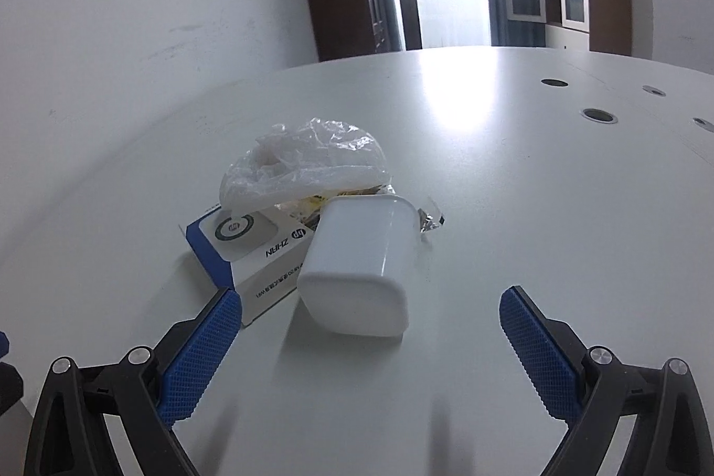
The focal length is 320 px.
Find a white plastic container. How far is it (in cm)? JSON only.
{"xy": [356, 270], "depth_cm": 13.9}
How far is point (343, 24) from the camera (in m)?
2.047
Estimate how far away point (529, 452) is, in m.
0.098
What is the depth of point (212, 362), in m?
0.083
